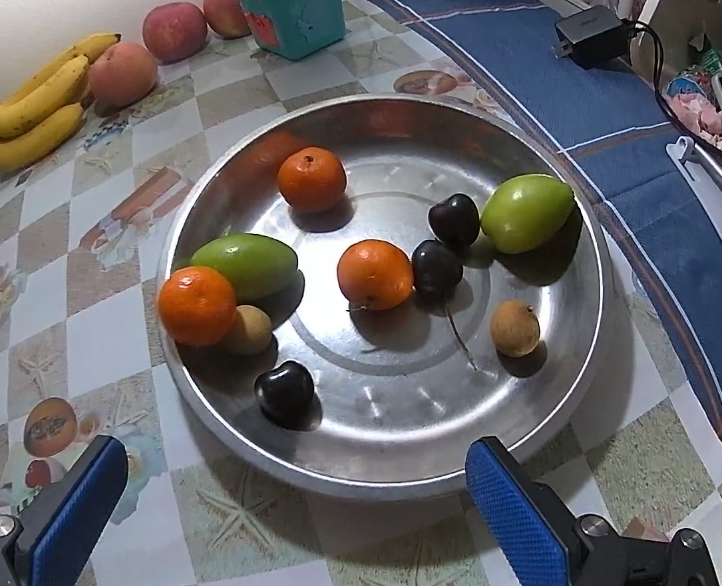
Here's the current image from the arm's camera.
Question: Looking at this photo, what's the depth of the apples at pixel (122, 72) (cm)?
Answer: 30.5 cm

Question: how far apart the bananas at pixel (28, 106) and the round steel tray at pixel (428, 452)
In cm, please.
Answer: 47.2 cm

Question: From the camera, how far is the bananas at pixel (28, 106) (cm)?
Answer: 28.7 cm

Question: Estimate the distance from the camera to the round steel tray at pixel (428, 452). In cm, please.
Answer: 16.8 cm

